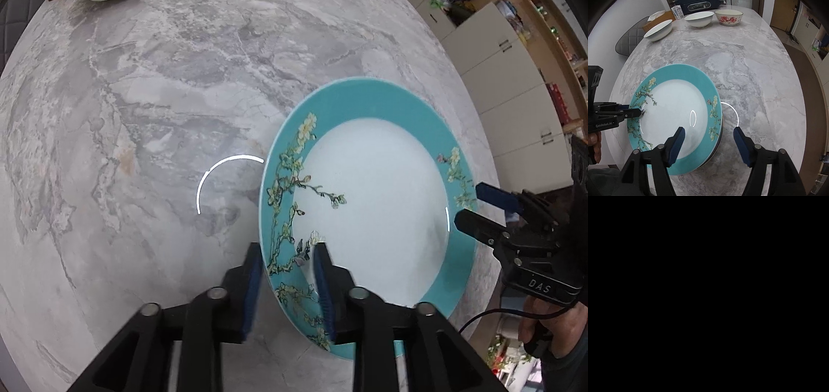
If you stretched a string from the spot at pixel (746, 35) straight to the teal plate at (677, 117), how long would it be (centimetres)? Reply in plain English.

The real-world distance between the spot at pixel (746, 35) and the teal plate at (677, 117) is approximately 32.9 centimetres.

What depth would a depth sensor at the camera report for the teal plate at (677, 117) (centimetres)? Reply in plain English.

The teal plate at (677, 117) is at a depth of 16.3 centimetres.

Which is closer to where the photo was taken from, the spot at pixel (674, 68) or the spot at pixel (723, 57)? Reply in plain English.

Between the spot at pixel (674, 68) and the spot at pixel (723, 57), the one more in the foreground is the spot at pixel (674, 68).

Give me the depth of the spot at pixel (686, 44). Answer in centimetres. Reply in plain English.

The distance from the camera to the spot at pixel (686, 44) comes out to 25.0 centimetres.

